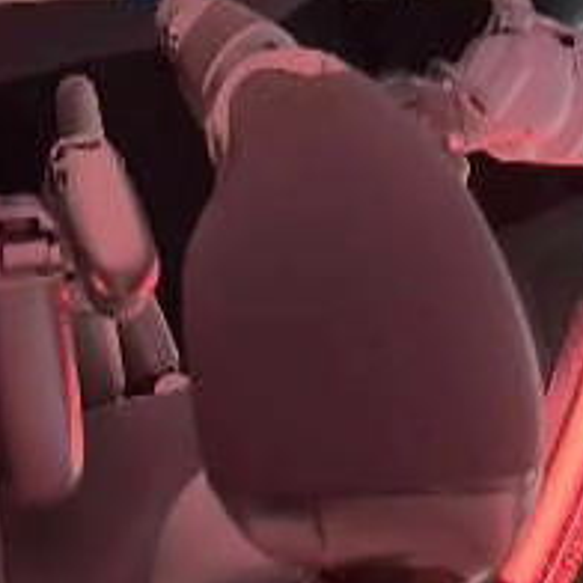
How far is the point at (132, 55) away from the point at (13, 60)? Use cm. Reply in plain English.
Between the point at (132, 55) and the point at (13, 60), the distance is 18.4 cm.
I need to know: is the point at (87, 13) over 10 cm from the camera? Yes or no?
Yes
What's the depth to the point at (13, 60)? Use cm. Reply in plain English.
The distance between the camera and the point at (13, 60) comes out to 22.2 cm.
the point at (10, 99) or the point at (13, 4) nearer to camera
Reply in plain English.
Of the point at (13, 4) and the point at (10, 99), the one nearer the lens is the point at (13, 4).
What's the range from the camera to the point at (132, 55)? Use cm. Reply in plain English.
The distance from the camera to the point at (132, 55) is 38.5 cm.
